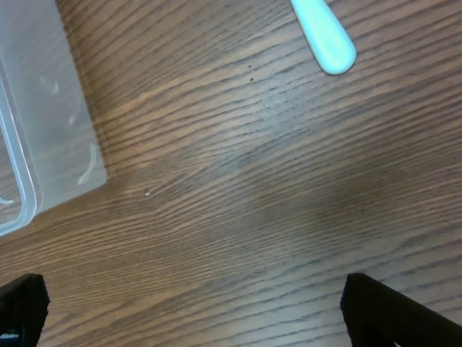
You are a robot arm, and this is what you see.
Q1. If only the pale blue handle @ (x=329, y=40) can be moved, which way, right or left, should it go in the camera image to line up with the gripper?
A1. left

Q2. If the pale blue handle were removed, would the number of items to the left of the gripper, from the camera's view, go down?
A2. no

